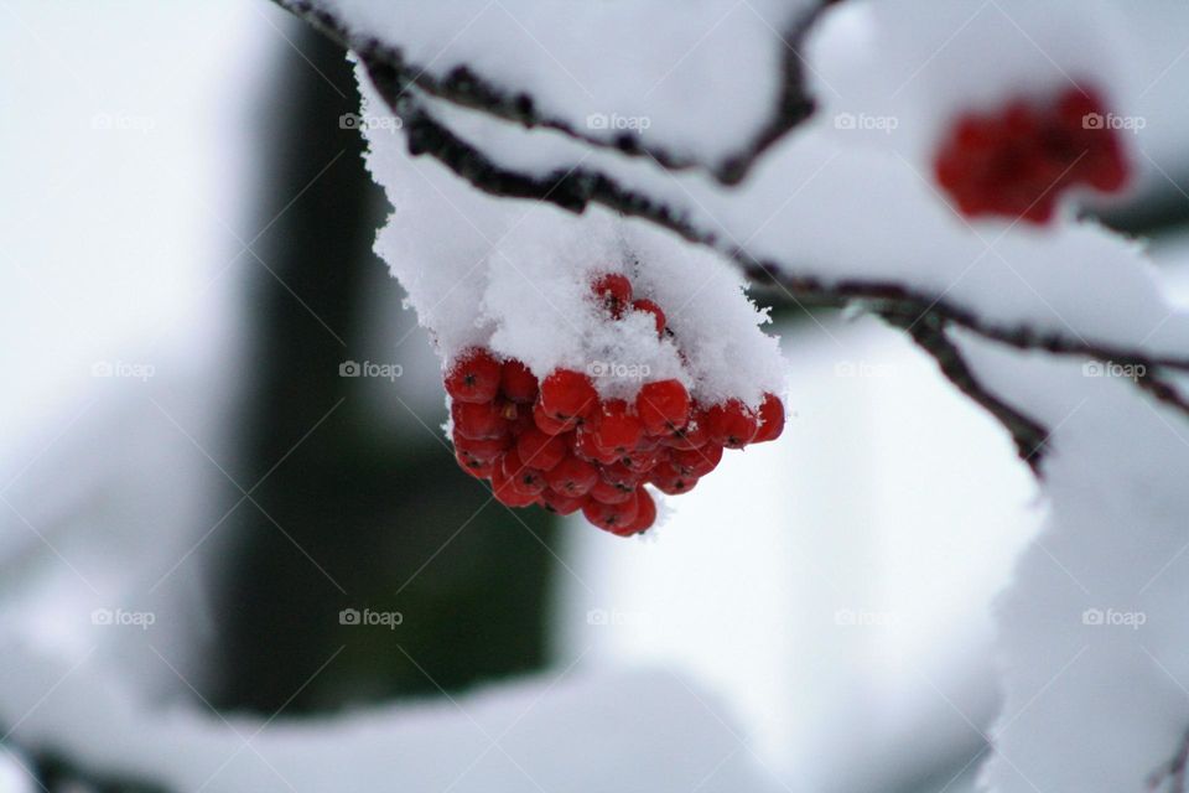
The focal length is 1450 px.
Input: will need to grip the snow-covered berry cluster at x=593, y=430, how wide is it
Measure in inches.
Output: In reality, the snow-covered berry cluster at x=593, y=430 is 2.9 in wide.
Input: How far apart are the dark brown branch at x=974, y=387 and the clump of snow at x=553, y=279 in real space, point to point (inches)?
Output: The distance of the dark brown branch at x=974, y=387 from the clump of snow at x=553, y=279 is about 3.6 in.
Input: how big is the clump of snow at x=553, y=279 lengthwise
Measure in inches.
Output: The object referred to as the clump of snow at x=553, y=279 is roughly 4.1 in long.
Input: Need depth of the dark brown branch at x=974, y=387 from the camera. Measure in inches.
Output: The range from the camera to the dark brown branch at x=974, y=387 is 11.6 in.
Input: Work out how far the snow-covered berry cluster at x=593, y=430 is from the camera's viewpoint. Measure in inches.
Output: The estimated depth of the snow-covered berry cluster at x=593, y=430 from the camera is 12.7 in.
